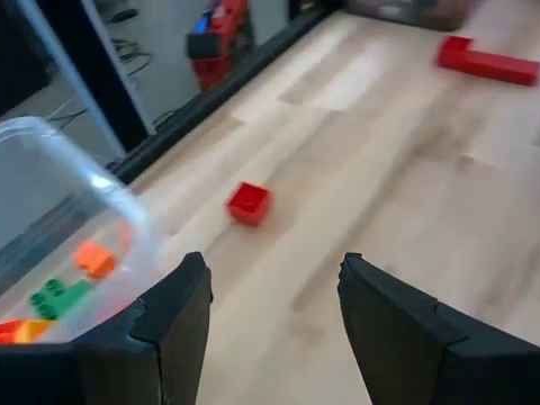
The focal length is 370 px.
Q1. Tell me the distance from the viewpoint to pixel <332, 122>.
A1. Depth: 420 mm.

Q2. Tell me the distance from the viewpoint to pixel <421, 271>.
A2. Depth: 299 mm.

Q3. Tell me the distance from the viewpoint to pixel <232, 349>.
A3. Depth: 279 mm.

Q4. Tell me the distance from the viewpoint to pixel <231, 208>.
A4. Depth: 340 mm.

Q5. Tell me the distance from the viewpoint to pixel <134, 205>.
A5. Depth: 183 mm.

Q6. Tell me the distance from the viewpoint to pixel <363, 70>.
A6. Depth: 470 mm.

